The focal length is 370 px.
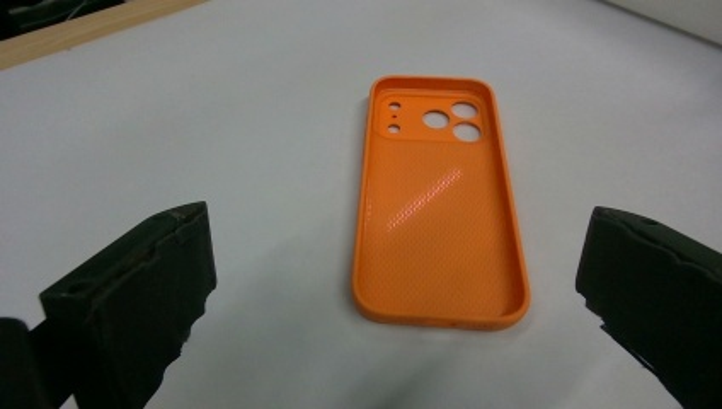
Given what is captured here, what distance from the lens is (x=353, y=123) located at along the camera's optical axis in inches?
9.04

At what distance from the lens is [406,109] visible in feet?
0.76

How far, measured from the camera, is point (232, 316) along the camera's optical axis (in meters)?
0.16

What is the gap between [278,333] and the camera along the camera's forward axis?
0.16 metres

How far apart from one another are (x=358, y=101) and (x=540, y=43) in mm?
152

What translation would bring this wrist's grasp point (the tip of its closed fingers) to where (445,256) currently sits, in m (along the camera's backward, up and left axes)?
(-0.060, -0.017, -0.030)

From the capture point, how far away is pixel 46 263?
177mm

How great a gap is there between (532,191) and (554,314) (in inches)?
2.63

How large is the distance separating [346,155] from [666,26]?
28.0cm

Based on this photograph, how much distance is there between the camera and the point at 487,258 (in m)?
0.17

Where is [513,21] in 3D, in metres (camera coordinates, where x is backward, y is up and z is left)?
(-0.296, 0.148, -0.123)

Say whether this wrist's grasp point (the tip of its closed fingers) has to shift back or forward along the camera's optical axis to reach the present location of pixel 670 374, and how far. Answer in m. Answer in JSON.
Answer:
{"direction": "back", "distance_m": 0.055}

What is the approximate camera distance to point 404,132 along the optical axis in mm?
220

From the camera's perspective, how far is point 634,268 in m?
0.06

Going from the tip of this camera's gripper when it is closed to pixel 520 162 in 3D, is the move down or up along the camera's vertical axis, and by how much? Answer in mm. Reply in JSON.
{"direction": "up", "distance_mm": 31}

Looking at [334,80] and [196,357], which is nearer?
[196,357]

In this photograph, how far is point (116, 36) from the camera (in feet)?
0.98

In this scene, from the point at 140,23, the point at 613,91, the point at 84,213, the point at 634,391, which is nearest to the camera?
the point at 634,391

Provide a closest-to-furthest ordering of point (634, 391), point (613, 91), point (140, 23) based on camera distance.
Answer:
point (634, 391) < point (613, 91) < point (140, 23)

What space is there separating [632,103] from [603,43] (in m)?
0.07

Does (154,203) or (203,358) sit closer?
(203,358)

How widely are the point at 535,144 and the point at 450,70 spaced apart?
0.08 metres

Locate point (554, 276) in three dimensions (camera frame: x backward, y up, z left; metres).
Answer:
(-0.168, -0.033, -0.088)

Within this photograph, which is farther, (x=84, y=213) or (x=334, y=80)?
(x=334, y=80)

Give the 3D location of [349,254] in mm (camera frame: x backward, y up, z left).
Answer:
(-177, -24, 5)

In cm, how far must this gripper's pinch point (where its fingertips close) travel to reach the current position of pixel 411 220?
7.3

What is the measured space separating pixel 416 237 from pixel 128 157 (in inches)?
6.86
